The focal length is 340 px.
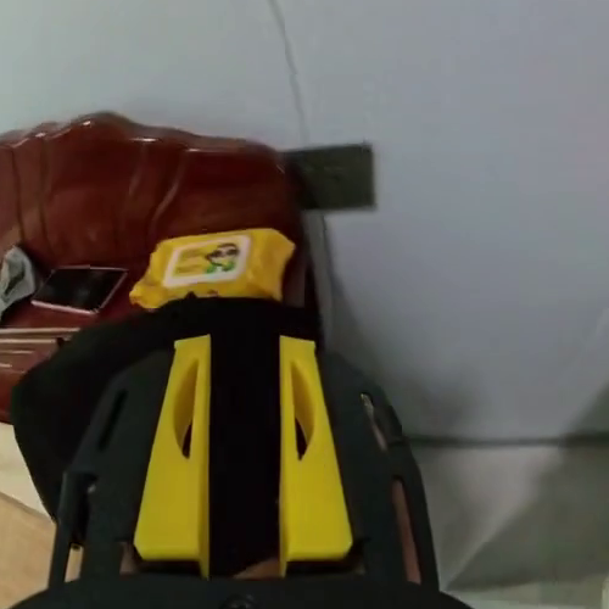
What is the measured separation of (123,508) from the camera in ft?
0.180

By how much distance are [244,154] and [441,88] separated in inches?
9.82

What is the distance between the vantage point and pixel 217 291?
0.384 metres

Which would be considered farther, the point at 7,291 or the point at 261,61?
the point at 7,291

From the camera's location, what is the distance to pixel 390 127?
39.1 cm

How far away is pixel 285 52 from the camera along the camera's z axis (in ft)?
1.112

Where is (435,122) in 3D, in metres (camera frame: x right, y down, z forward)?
(0.163, -0.222, 0.378)

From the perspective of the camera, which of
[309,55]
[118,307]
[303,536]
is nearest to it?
[303,536]

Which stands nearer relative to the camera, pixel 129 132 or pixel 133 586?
pixel 133 586

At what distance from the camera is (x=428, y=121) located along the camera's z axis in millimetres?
379

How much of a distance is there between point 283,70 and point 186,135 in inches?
5.73

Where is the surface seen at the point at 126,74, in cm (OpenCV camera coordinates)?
(-21.0, -30.4, 34.9)

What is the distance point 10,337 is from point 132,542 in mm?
654

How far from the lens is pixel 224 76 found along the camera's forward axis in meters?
0.359

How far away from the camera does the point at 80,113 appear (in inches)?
14.82

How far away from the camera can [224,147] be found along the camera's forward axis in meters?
0.397

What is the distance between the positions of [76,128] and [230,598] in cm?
52.0

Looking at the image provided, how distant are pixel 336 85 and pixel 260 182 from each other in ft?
0.492

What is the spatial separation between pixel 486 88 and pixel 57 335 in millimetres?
686

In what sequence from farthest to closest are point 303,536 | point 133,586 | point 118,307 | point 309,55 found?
point 118,307 → point 309,55 → point 303,536 → point 133,586

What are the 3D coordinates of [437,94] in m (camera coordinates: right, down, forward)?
(0.163, -0.249, 0.356)

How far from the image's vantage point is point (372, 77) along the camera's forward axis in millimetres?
352

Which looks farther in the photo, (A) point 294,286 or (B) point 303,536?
(A) point 294,286
